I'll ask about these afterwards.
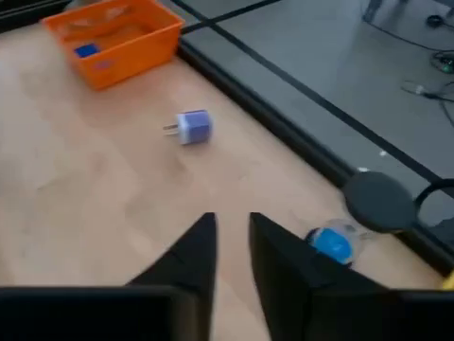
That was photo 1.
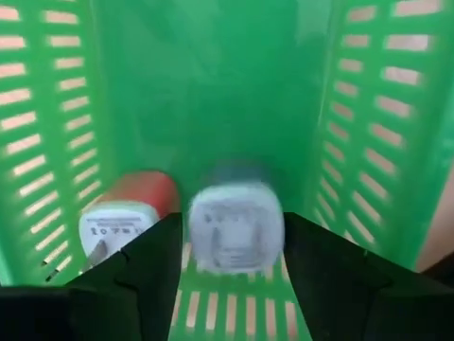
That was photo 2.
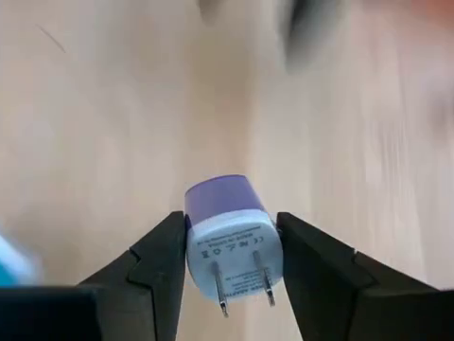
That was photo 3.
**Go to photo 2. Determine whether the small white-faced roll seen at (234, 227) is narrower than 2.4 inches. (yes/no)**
Yes

